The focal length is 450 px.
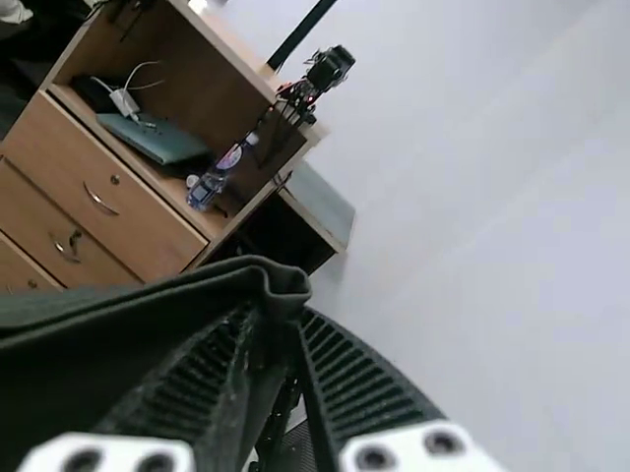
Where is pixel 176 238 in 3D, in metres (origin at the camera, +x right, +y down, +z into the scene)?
(-0.295, 0.020, 0.996)

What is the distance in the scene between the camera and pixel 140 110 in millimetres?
1059

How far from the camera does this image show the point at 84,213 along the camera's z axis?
3.300ft

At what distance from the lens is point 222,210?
1078 millimetres

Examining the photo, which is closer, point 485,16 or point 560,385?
point 560,385

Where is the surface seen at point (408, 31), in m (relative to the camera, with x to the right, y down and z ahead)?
(0.317, -0.634, 1.440)

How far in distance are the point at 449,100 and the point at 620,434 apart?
1.03 meters

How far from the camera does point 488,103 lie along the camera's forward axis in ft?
4.78

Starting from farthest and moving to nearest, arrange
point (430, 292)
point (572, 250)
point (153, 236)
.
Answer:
point (430, 292), point (572, 250), point (153, 236)

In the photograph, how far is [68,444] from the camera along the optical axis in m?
0.07

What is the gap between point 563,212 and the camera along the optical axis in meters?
1.26

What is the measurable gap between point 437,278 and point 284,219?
52.6 cm

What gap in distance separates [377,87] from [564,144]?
1.948 ft

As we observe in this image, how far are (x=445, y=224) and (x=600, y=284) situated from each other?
452 millimetres

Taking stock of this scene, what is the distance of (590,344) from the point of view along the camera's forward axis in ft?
3.58

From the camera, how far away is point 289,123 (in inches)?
35.62

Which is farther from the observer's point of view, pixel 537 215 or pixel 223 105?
pixel 537 215

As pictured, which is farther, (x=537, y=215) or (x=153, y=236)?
(x=537, y=215)

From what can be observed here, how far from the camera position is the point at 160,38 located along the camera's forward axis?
1.05m

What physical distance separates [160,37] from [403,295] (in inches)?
39.35

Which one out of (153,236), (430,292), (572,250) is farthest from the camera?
(430,292)

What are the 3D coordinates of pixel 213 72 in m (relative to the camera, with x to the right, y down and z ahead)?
(-0.229, -0.376, 1.071)

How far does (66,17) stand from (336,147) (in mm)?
879
